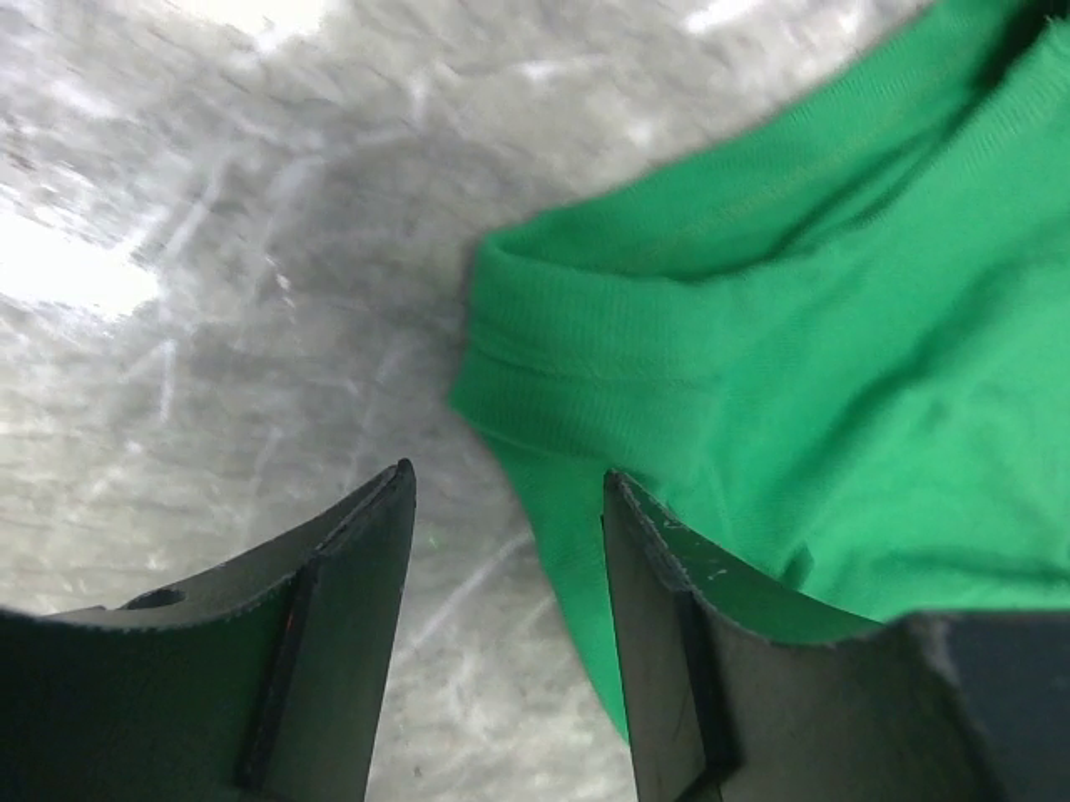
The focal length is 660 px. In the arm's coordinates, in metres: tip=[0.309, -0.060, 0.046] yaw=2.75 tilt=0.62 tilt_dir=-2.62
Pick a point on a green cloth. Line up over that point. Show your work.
Green cloth: at (805, 329)
Going straight down, the gripper lands at: (460, 422)
Error right in the picture ≈ 0.112 m
Error up in the picture ≈ 0.016 m
Picture right, in the arm's axes = (cos(yaw), sin(yaw)) = (cos(2.75), sin(2.75)) = (-0.924, 0.382)
Picture up, in the arm's axes = (-sin(yaw), cos(yaw)) = (-0.382, -0.924)
Move = error right × picture right + error up × picture up = 0.112 × (-0.924, 0.382) + 0.016 × (-0.382, -0.924) = (-0.110, 0.028) m
Target = tip + move = (0.309, -0.060) + (-0.110, 0.028) = (0.199, -0.032) m
Distance to move = √((-0.110)² + 0.028²) = 0.114 m
Lined up before moving (within 0.02 m)? 0.114 ≥ 0.02, so no
